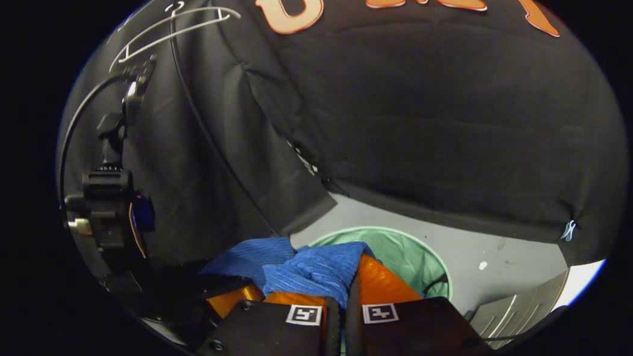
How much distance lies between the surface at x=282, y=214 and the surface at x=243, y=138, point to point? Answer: ~46.8 cm.
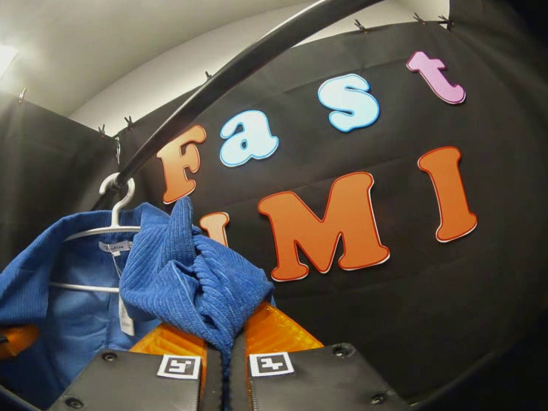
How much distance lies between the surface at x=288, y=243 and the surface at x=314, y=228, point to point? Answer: ~10.2 cm.
